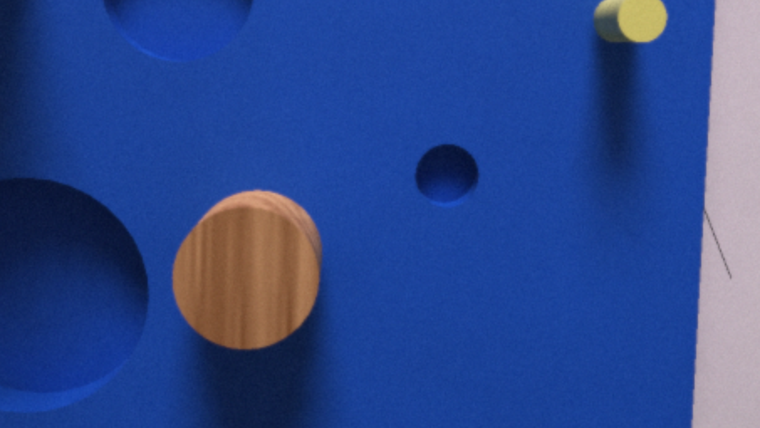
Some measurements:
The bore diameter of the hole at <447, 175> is 1.2 cm.
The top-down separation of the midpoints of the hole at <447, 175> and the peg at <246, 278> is 4.0 cm.
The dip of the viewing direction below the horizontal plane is 80°.
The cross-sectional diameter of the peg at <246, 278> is 2.5 cm.
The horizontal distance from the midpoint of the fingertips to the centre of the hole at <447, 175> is 1.5 cm.
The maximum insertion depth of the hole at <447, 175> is 0.6 cm.
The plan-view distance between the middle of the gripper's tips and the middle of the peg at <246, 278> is 2.4 cm.
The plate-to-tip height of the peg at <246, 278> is 1.9 cm.
